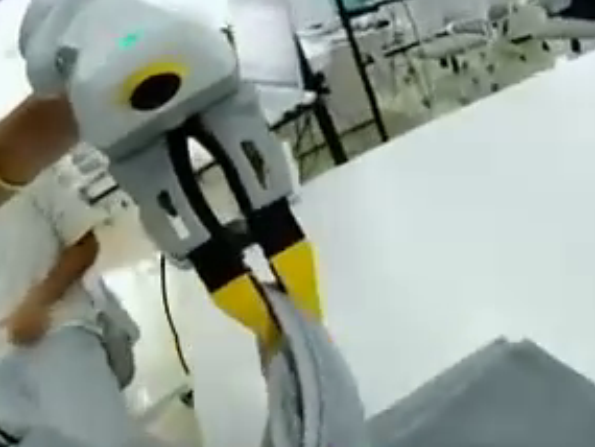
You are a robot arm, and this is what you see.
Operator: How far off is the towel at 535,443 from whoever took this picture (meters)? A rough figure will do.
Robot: 0.26
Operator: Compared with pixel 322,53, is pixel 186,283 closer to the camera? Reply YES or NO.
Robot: YES
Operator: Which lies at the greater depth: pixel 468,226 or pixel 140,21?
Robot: pixel 468,226
